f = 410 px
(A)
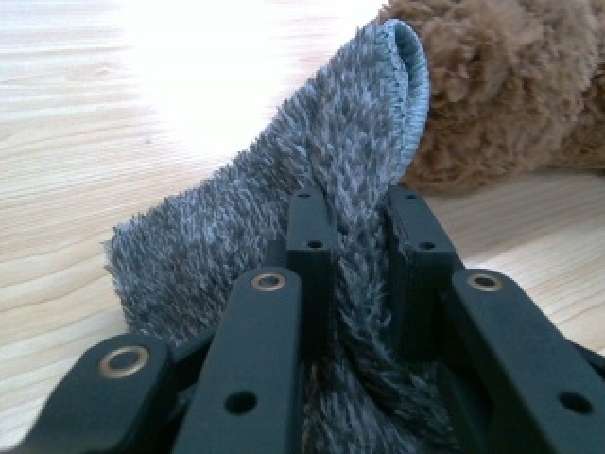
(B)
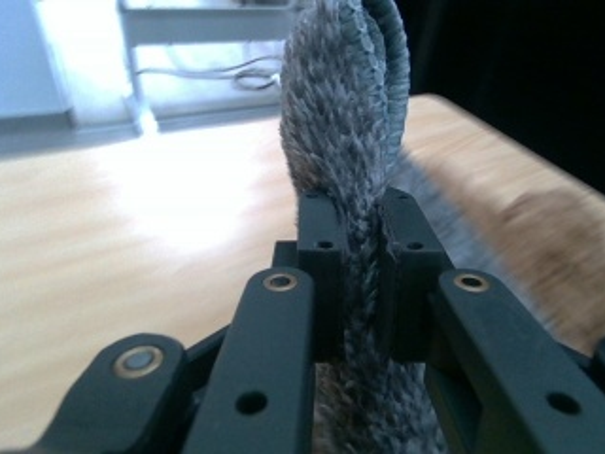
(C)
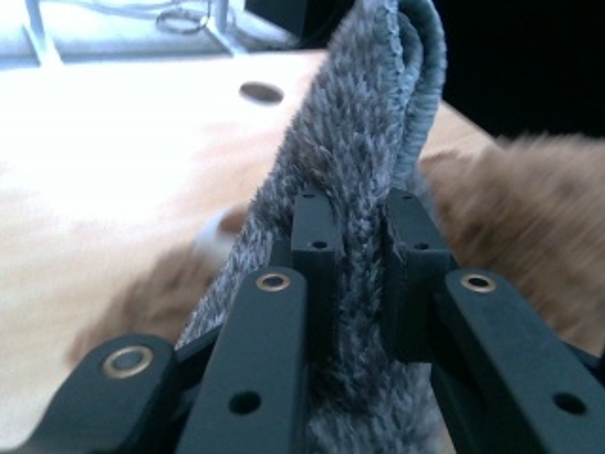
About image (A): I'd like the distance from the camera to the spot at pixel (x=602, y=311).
8.3 inches
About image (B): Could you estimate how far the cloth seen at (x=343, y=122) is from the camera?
4.1 inches
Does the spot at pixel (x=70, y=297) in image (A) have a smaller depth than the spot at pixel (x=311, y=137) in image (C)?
no
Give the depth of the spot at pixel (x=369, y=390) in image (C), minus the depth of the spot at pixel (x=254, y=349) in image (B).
1.4 inches
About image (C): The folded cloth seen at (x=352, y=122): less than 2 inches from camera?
no
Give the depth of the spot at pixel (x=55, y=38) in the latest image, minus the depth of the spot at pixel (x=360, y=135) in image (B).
61.0 inches
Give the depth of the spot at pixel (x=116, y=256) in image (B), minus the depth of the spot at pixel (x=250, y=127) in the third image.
-3.2 inches
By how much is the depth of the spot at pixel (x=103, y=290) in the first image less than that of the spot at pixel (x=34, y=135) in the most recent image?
5.8 inches
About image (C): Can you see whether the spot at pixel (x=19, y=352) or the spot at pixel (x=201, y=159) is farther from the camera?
the spot at pixel (x=201, y=159)
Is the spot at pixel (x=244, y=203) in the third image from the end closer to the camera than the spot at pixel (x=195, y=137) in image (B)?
yes
